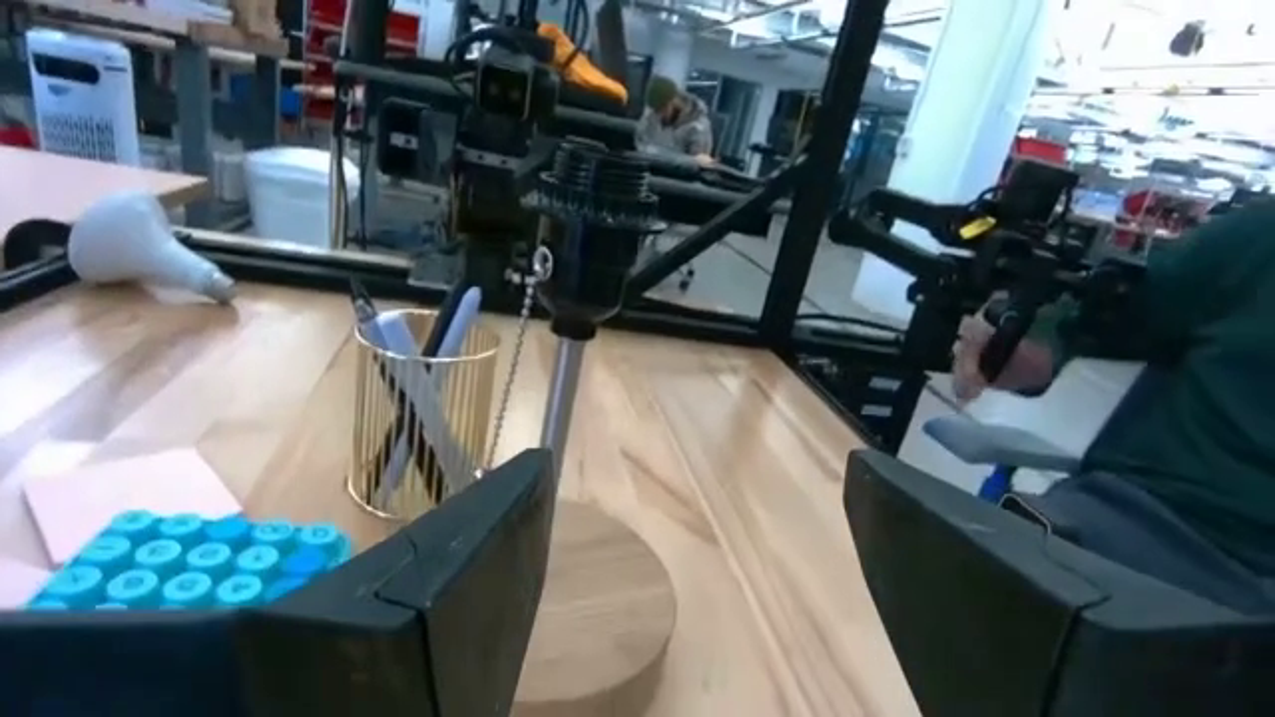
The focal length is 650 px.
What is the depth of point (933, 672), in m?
0.080
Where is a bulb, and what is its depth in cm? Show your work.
Position in the image: (122, 247)
Opposite edges: (149, 280), (161, 206)
Apparent span = sqrt((161 - 149)^2 + (280 - 206)^2) = 75 px
Real span: about 7.0 cm
Depth = focal length * real span / apparent span = 650 * 7.0 / 75 = 60.7 cm
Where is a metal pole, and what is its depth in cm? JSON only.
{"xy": [564, 381], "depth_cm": 25.5}
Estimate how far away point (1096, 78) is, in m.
3.825
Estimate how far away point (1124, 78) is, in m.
3.754
